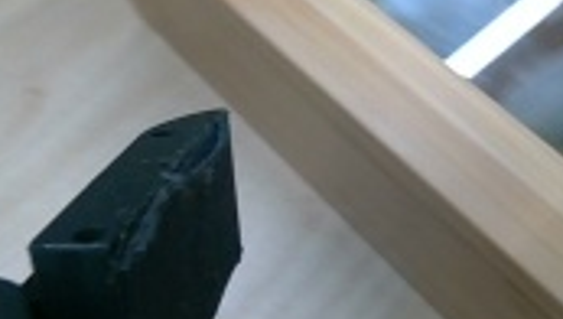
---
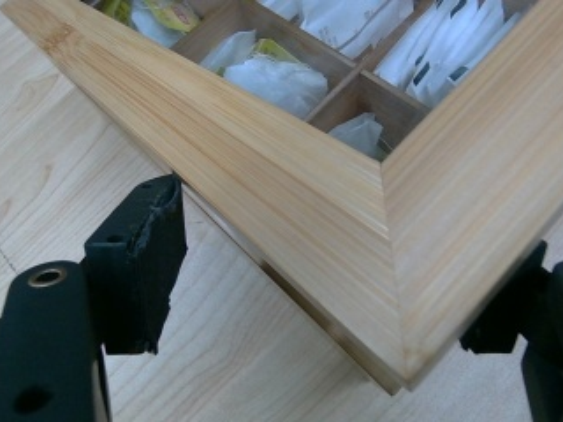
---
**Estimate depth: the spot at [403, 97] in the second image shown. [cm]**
About 13.8 centimetres.

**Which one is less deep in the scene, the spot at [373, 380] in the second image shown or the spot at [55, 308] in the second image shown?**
The spot at [55, 308] in the second image shown.

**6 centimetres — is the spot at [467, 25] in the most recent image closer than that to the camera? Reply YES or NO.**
NO.

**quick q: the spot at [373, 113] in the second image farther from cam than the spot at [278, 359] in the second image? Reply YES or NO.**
NO.

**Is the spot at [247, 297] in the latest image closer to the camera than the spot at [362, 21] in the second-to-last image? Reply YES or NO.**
NO.

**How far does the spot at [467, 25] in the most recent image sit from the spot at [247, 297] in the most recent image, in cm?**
About 15.3 centimetres.

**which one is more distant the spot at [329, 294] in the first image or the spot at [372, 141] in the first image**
The spot at [329, 294] in the first image.

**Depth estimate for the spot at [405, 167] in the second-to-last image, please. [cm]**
About 15.3 centimetres.

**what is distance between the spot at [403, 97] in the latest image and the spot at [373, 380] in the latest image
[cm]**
About 12.2 centimetres.

